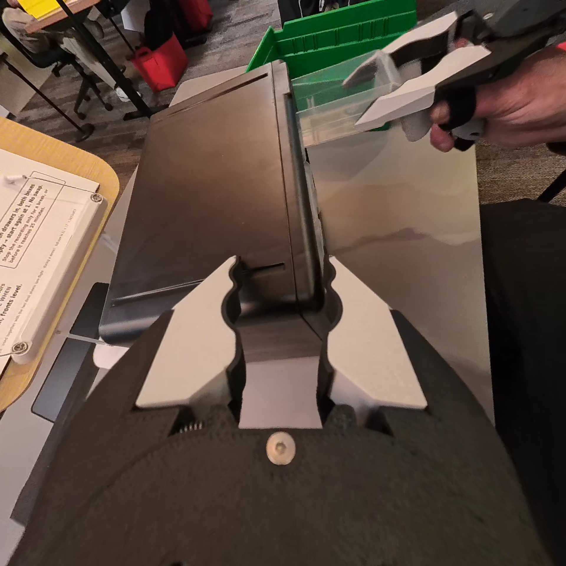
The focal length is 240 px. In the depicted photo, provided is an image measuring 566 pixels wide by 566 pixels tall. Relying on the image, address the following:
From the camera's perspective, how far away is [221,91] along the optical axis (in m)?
0.24

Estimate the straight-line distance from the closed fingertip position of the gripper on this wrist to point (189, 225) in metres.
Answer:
0.08

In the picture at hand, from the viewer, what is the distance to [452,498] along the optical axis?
0.04 meters

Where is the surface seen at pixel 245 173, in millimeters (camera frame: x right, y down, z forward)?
(-29, -85, 184)

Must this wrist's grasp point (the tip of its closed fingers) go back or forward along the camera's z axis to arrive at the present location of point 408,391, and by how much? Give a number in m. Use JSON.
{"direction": "back", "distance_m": 0.088}

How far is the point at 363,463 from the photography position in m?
0.05

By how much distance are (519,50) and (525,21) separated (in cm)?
2.2

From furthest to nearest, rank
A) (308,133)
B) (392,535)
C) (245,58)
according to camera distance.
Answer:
(245,58), (308,133), (392,535)

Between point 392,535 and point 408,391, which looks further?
point 408,391

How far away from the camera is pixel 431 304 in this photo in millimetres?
308

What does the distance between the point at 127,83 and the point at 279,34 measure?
2253mm

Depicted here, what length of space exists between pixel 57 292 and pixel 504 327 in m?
0.52

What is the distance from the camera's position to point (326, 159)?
0.46m

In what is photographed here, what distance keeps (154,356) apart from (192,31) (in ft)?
12.68

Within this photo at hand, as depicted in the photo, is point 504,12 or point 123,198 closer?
point 504,12

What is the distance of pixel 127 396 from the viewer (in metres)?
0.06

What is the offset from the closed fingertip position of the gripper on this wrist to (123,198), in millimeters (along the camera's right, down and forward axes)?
(-407, -200, 453)

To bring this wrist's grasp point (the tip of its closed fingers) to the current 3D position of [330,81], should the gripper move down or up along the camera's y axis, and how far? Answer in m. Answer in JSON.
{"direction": "up", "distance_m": 0.195}

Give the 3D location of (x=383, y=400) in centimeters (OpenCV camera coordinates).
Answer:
(2.6, 3.1, 6.2)

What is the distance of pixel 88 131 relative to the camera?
2.39 m

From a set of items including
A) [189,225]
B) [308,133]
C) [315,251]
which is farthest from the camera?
[308,133]

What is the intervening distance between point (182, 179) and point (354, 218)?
10.86 inches

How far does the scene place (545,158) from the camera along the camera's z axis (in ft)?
3.32

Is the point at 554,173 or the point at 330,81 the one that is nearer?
the point at 330,81

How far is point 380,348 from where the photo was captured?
76mm

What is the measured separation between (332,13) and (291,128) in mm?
491

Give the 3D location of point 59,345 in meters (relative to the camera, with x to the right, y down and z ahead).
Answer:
(-0.441, 0.125, 0.470)
